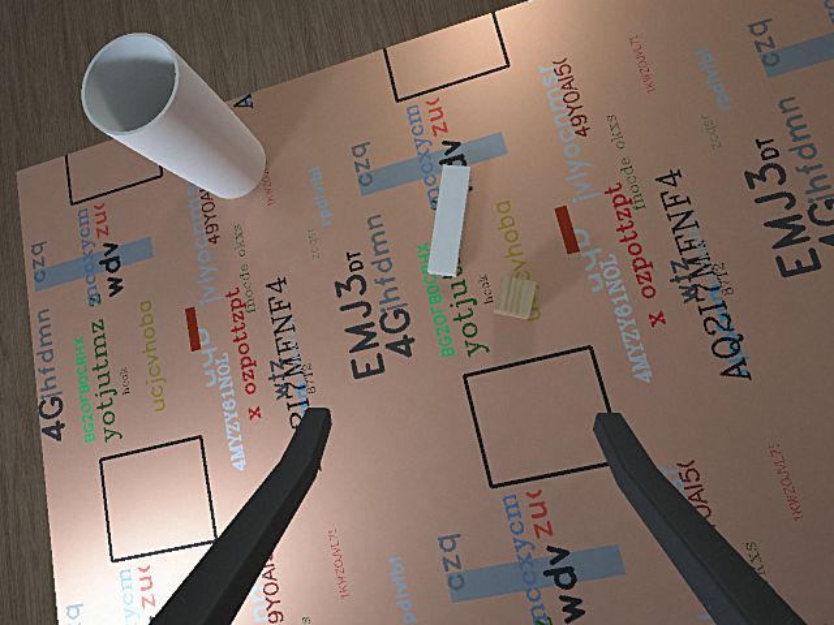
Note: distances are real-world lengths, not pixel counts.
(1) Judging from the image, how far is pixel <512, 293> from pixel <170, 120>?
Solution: 28.3 centimetres
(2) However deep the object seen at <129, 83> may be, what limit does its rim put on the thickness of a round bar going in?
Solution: 7.3 centimetres
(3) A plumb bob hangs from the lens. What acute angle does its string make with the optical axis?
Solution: 11°
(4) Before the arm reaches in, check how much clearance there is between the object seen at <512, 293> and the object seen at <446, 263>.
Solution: 3.9 centimetres
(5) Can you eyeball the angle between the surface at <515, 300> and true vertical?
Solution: 90°
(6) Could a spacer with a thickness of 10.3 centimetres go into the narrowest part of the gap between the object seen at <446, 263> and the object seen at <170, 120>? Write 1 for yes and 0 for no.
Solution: 1
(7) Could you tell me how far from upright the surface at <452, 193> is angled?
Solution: 90°
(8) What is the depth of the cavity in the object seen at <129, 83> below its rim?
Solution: 12.2 centimetres
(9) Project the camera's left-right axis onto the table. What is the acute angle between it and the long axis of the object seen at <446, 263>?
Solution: 81°
